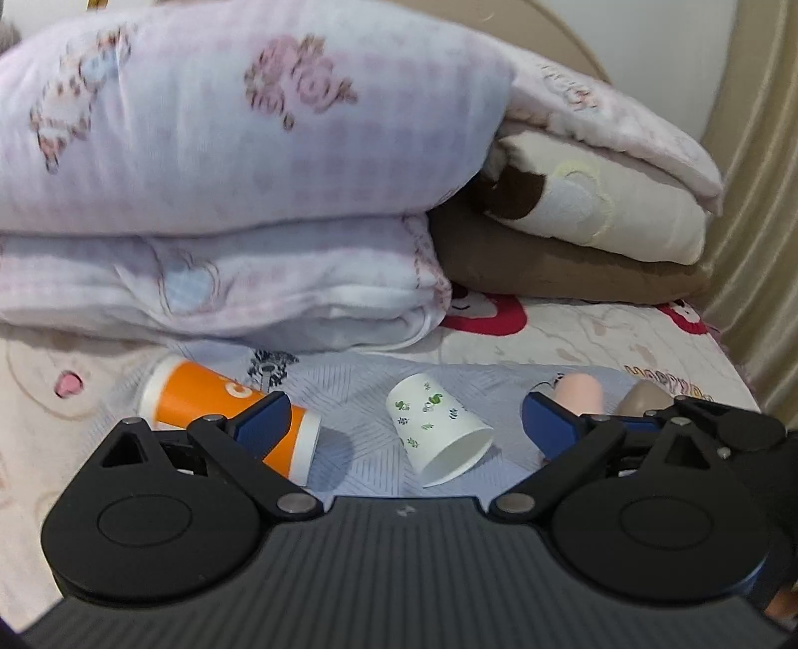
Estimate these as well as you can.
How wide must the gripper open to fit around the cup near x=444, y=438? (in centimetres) Approx. 5.6 centimetres.
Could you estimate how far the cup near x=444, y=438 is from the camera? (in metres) Approx. 0.259 metres.
